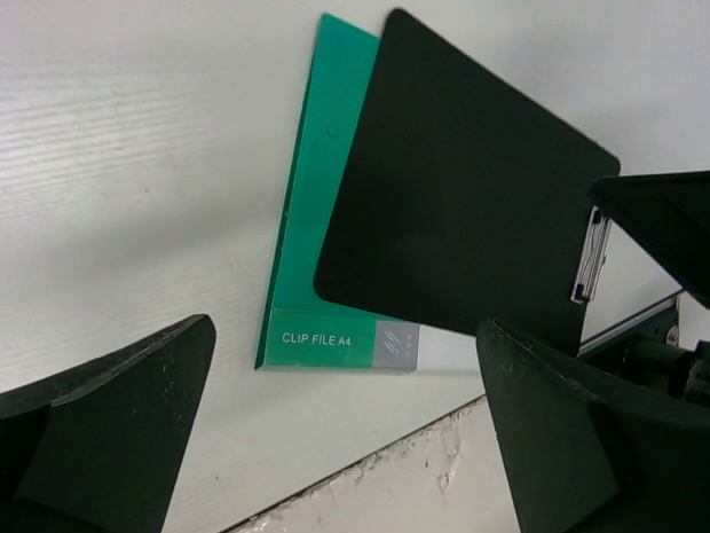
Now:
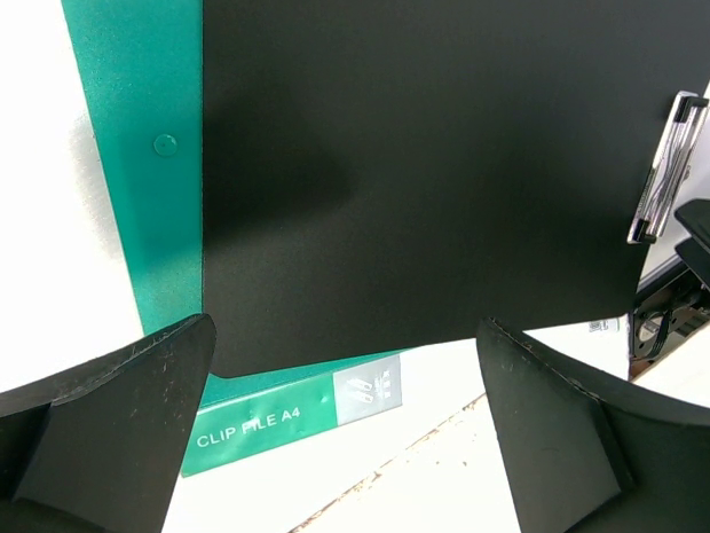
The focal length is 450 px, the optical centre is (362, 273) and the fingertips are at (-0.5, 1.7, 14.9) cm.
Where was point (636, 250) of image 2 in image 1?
[577, 308]
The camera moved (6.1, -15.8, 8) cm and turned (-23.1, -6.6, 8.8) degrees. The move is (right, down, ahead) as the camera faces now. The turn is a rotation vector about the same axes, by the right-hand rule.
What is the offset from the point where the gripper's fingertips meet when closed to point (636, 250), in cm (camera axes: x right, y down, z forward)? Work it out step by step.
Match in image 1: (577, 308)
Lens distortion: small
Corrected for the turn = (577, 308) rotated by (23.1, 6.6, -8.8) degrees = (652, 74)
Shift in y = 74 - 250 = -176 px
Pixels from centre = 74 - 273 = -199 px
Depth = (focal length * move down - pixels from centre * move ahead) / shift = (450 * (-15.8) - (-199) * 8) / (-176) = (-7110 - (-1592)) / (-176) = -5518 / (-176) = 31.4 cm
Right of the camera ≈ 19.4 cm
Down from the camera ≈ -1.6 cm
Offset = (right, down, depth) - fingertips = (19.4, -1.6, 31.4) - (-0.5, 1.7, 14.9) = (19.9, -3.3, 16.5) cm
Between the fingers? no
